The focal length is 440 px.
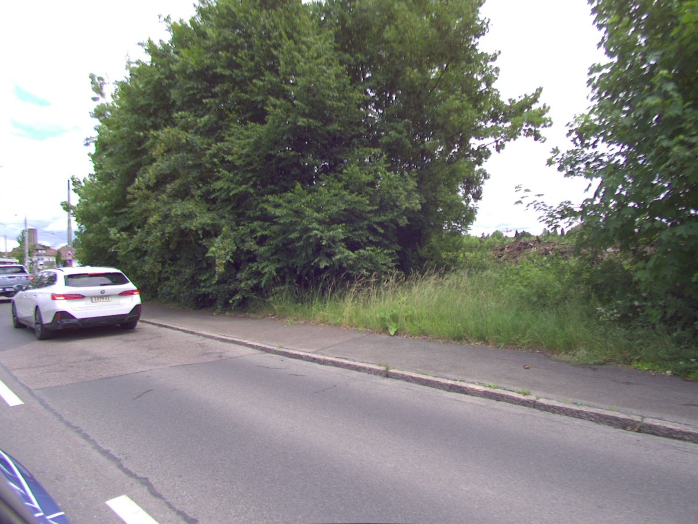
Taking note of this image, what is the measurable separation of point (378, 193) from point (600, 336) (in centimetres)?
718

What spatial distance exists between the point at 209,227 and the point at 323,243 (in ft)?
11.6

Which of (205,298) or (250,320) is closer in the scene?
(250,320)

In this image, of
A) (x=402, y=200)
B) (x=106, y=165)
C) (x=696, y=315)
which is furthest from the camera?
(x=106, y=165)

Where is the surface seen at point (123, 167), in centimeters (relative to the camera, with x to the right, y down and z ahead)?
(-784, -322, 1544)

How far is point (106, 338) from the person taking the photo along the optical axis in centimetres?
935

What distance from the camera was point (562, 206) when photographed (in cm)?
682

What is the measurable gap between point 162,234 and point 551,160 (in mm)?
9913

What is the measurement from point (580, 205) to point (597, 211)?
0.38 m

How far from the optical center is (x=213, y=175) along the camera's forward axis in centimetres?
1222

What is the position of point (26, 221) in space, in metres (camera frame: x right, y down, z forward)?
(-57.47, -7.06, 79.72)

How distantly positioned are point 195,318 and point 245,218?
2.89 metres

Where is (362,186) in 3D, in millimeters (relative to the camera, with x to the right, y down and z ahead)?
(354, -1909, 11377)

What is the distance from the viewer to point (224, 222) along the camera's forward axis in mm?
11605

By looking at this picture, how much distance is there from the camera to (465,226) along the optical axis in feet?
44.0

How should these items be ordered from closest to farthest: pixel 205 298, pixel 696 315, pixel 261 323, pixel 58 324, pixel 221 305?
pixel 696 315 → pixel 58 324 → pixel 261 323 → pixel 221 305 → pixel 205 298

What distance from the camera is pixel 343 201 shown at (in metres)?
10.7

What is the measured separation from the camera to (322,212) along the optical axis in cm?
1051

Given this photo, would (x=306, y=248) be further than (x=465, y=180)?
No

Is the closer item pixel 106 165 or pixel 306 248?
pixel 306 248

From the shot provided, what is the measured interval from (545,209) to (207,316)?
8.87 m

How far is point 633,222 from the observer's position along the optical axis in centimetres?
544

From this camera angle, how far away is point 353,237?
11.0 metres
